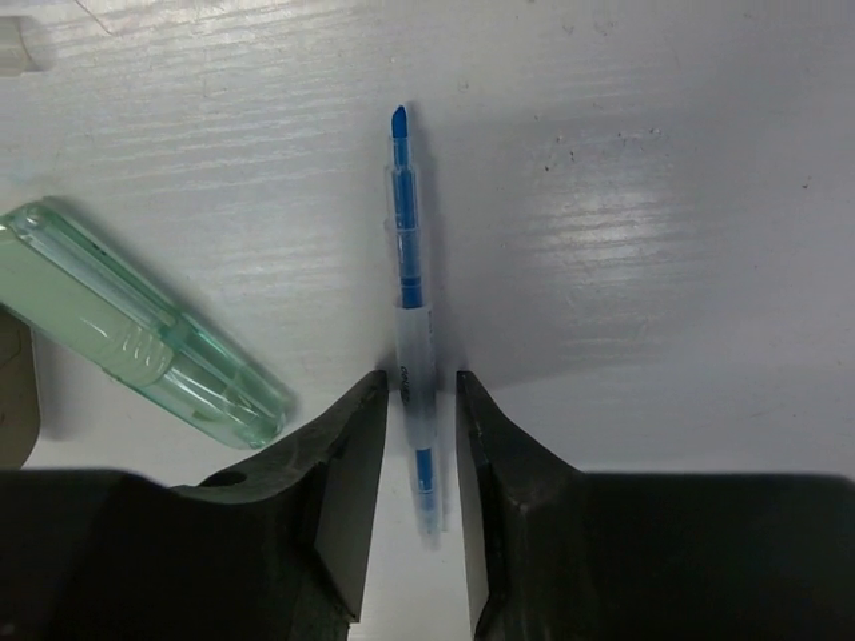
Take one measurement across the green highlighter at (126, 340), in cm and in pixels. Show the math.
Physical span ≈ 2.4 cm
Endpoints: (104, 369), (162, 296)
Span in pixels = √((162 - 104)² + (369 - 296)²) = 93 px
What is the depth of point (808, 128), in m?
0.111
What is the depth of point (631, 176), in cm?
11.7
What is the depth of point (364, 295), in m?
0.134
